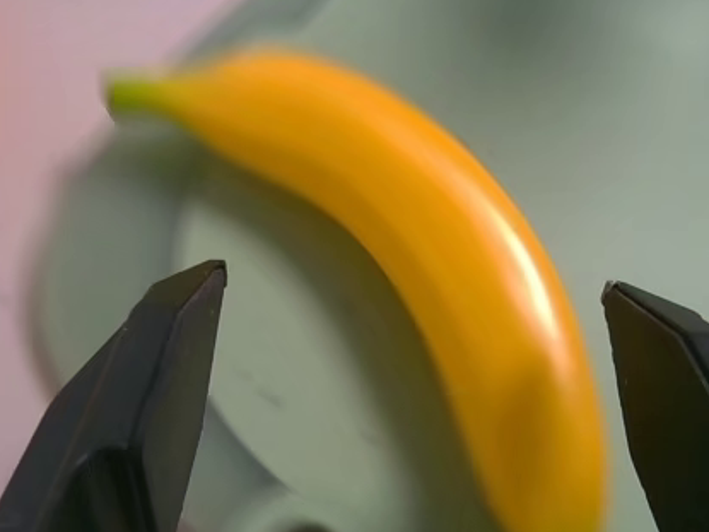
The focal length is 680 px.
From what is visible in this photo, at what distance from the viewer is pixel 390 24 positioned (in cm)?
21.5

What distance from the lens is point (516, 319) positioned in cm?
14.2

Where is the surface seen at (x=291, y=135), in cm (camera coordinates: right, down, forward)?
(-1.5, -3.1, 15.9)

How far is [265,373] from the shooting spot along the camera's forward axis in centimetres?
15.6

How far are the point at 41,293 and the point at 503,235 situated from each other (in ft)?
0.36

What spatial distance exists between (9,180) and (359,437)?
0.363 feet

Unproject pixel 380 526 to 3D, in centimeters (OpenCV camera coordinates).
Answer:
(0.6, 5.6, 14.4)

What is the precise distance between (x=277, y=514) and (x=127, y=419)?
0.224 ft

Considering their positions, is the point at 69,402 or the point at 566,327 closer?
the point at 69,402

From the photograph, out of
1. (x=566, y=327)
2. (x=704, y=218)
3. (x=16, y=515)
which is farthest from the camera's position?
(x=704, y=218)

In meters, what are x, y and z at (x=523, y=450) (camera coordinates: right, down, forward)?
(0.034, 0.037, 0.136)

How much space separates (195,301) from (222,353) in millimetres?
51

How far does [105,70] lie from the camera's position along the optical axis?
193 mm

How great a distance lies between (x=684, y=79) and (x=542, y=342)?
0.13 m

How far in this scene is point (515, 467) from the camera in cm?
13.7

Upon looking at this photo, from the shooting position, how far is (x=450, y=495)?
0.15 m

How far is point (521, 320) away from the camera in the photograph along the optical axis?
0.14 meters

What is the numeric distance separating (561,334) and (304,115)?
76 mm

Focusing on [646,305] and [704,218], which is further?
[704,218]

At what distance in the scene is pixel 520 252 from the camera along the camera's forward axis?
147 millimetres

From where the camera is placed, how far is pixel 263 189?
17.7 centimetres

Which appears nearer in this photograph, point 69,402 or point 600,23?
point 69,402

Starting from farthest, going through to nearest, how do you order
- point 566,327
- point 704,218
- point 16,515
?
point 704,218 → point 566,327 → point 16,515
